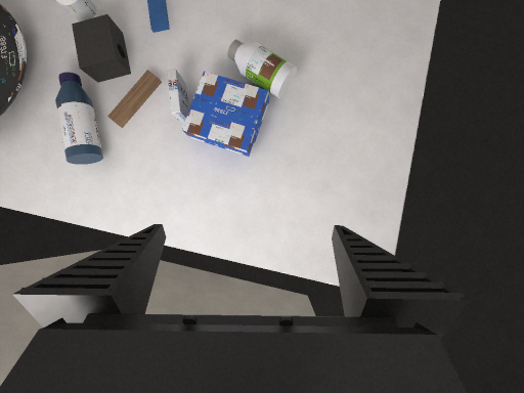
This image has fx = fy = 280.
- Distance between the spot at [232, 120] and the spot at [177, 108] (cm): 8.4 centimeters
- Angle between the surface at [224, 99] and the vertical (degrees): 90°
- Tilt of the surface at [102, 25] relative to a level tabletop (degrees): 0°
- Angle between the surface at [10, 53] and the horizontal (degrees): 1°
